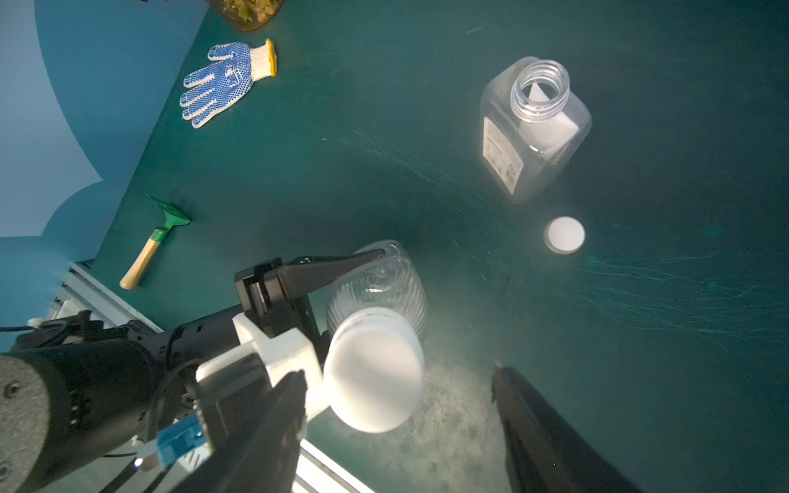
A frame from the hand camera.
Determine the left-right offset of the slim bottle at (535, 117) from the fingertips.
10.3 centimetres to the right.
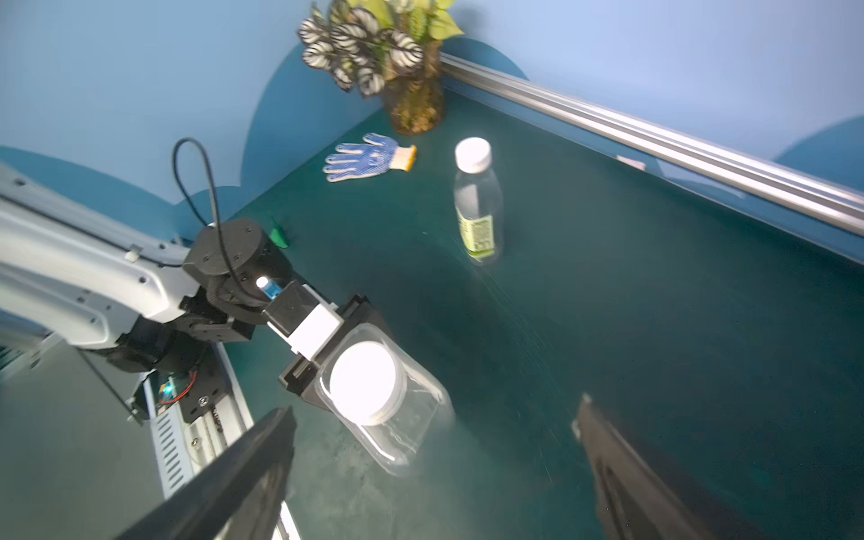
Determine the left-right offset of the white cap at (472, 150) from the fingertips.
3.9 centimetres to the right.
